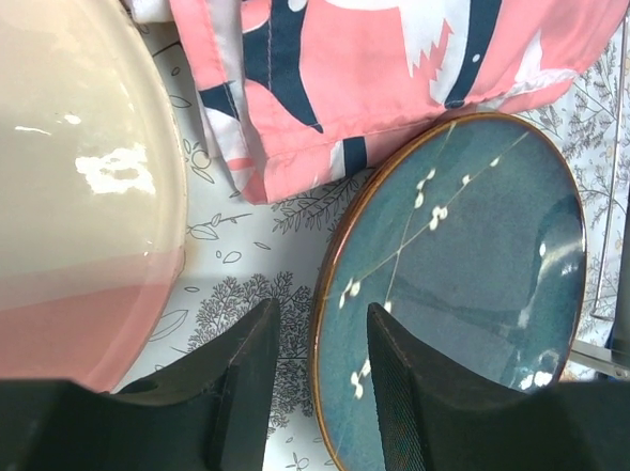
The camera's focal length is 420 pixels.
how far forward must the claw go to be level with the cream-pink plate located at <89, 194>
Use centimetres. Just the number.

3.0

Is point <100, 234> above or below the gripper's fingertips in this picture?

above

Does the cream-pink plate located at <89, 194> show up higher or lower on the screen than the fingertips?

higher

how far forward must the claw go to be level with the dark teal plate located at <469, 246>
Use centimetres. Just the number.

8.6

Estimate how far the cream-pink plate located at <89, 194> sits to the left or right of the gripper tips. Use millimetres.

82 left

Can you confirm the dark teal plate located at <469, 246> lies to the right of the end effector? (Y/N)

Y

